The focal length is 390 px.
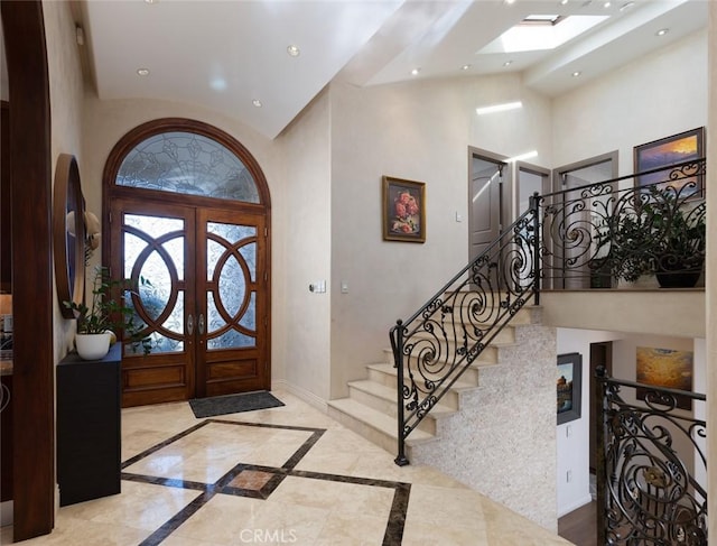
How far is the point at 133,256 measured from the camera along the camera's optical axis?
453 centimetres

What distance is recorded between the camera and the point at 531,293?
13.6 ft

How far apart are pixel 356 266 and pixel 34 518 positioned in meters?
3.19

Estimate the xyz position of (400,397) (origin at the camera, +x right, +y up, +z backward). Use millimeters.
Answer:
(332, -982, -3094)

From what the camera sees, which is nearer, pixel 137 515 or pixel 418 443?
pixel 137 515

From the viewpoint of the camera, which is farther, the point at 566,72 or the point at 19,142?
the point at 566,72

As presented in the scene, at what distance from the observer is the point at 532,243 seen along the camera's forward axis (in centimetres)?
420

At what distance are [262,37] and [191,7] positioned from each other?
592 mm

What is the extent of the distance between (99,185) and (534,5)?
4843mm

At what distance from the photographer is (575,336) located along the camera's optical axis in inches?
231

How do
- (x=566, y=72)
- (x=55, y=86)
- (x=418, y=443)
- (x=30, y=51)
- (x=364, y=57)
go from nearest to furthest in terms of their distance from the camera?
(x=30, y=51) < (x=55, y=86) < (x=418, y=443) < (x=364, y=57) < (x=566, y=72)

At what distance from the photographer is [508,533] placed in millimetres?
2223

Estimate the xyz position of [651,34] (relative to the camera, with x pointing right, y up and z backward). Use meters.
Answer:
(3.66, 2.98, -4.89)

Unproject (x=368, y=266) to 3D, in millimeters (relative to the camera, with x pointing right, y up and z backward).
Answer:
(109, 77, -4477)

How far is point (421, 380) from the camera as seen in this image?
3730mm

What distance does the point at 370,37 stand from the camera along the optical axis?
3.40 metres

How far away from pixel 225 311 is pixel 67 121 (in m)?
2.66

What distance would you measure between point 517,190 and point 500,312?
8.51ft

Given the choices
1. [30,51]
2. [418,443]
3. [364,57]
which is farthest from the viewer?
[364,57]

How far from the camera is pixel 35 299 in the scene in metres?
2.10

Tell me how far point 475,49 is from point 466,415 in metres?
3.79

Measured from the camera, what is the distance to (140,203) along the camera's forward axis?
4574 mm

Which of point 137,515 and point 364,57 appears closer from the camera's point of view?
point 137,515
